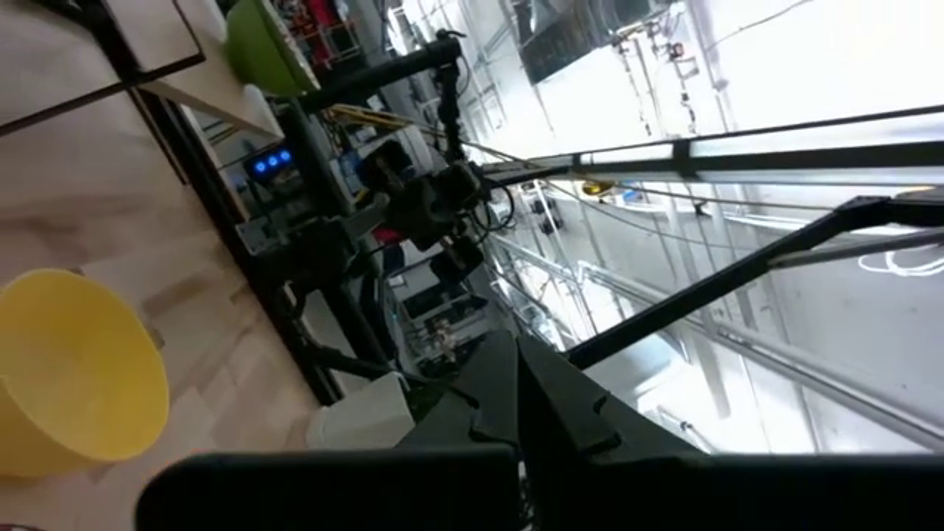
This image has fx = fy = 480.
the move, not forward, that aims the claw at the yellow bowl at (109,419)?
Left: 0.250 m, down: 0.142 m.

How far away along the pointing direction is the yellow bowl at (109,419) from the gripper fingertips?
About 0.160 m.

